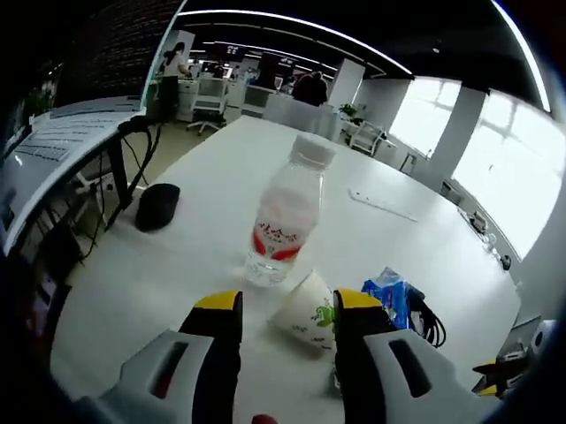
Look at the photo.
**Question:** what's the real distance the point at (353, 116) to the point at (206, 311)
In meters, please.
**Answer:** 3.91

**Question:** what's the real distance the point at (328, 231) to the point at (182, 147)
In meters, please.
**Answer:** 2.37

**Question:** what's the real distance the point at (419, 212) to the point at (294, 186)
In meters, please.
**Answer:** 0.68

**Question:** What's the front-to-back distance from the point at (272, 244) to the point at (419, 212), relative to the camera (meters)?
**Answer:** 0.44

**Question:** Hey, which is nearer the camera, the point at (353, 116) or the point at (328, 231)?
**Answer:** point at (328, 231)

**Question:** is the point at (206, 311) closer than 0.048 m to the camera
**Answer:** No.

